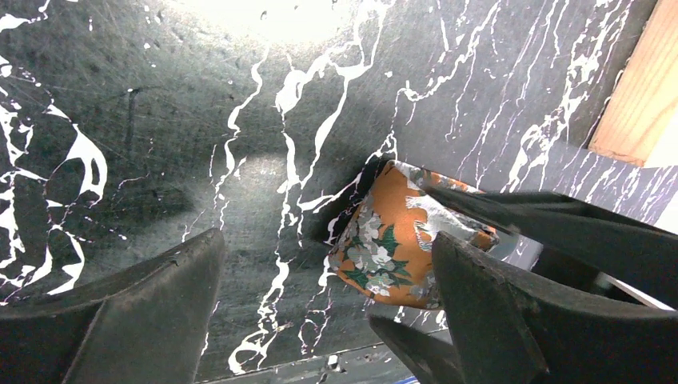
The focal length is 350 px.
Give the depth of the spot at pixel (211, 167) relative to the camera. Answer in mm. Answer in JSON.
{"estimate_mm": 158}
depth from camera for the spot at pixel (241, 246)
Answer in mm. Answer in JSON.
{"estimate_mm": 186}
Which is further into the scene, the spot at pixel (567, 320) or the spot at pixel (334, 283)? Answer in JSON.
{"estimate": "spot at pixel (334, 283)"}
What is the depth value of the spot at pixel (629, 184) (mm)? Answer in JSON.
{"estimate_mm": 455}
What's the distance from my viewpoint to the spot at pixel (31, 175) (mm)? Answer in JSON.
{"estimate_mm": 125}
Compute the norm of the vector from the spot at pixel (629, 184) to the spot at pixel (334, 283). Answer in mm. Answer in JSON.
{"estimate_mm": 457}
